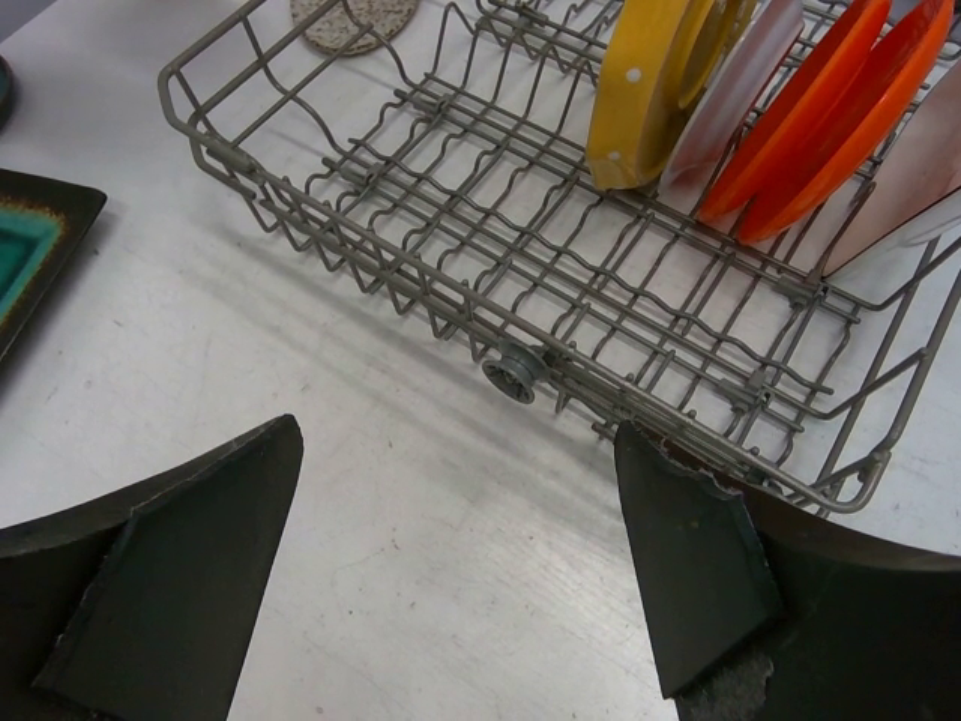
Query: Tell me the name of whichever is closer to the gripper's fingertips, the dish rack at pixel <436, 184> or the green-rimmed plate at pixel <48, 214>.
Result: dish rack
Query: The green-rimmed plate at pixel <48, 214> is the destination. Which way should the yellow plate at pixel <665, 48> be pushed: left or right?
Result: left
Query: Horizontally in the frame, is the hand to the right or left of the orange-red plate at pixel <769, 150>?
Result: left
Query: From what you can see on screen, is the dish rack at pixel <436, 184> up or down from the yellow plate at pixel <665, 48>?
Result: down
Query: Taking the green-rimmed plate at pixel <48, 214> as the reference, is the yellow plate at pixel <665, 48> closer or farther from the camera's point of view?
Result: closer
